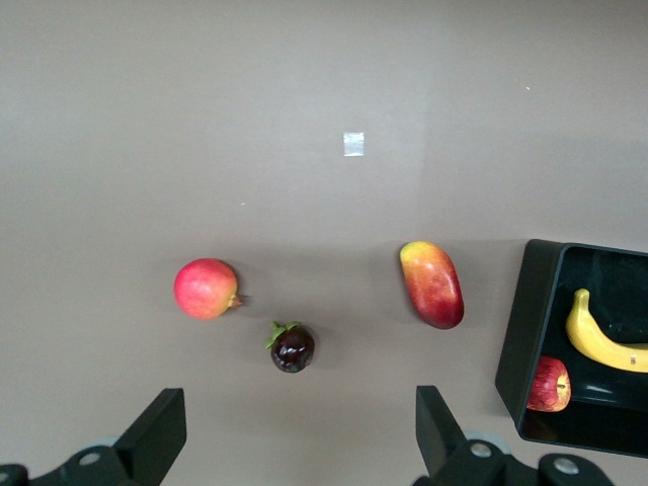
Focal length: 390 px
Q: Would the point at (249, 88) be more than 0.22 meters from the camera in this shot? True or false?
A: true
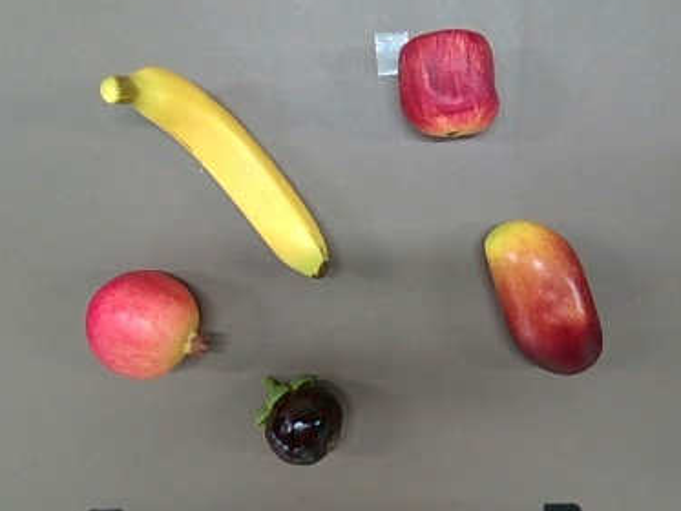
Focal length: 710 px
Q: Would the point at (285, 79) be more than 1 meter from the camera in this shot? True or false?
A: false
